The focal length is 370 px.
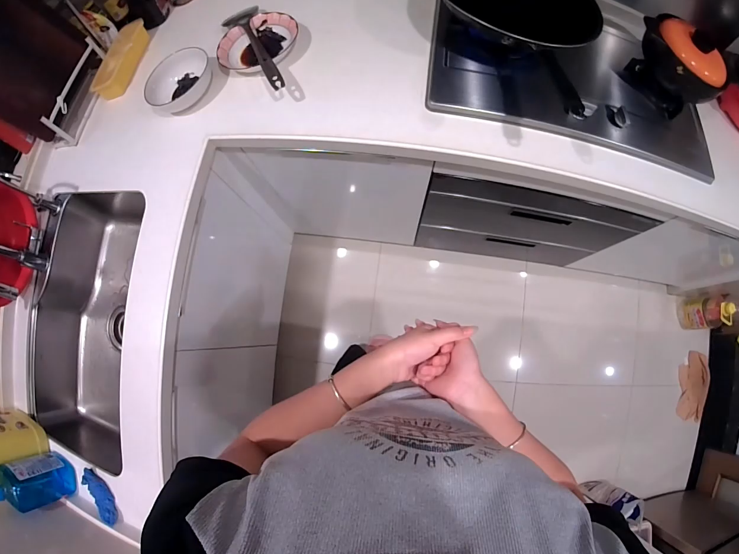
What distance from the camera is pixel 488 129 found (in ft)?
1.967

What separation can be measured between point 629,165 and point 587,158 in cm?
10.2

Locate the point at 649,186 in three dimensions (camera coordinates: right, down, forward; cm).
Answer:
(57.3, -19.5, 57.3)

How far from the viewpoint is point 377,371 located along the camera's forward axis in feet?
1.398

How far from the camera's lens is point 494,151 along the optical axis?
599 millimetres

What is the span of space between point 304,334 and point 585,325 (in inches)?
45.96

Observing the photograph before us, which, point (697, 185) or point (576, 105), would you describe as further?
point (697, 185)

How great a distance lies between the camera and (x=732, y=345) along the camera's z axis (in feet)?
4.323

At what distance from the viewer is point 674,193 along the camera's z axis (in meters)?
0.572

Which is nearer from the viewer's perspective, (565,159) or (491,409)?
(491,409)

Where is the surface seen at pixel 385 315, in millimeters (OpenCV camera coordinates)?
(62, 150, 1408)

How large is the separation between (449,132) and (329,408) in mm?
496

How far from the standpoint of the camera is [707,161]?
22.38 inches

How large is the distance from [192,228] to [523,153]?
631 mm

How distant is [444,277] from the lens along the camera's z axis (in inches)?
55.89

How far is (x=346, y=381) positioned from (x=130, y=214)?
31.59 inches

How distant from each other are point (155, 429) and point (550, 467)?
0.646 m

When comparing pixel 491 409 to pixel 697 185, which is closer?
pixel 491 409

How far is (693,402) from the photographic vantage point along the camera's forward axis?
127.6 centimetres

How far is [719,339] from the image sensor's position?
4.331ft

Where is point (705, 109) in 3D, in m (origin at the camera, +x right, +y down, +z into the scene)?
(0.849, -0.454, 0.560)
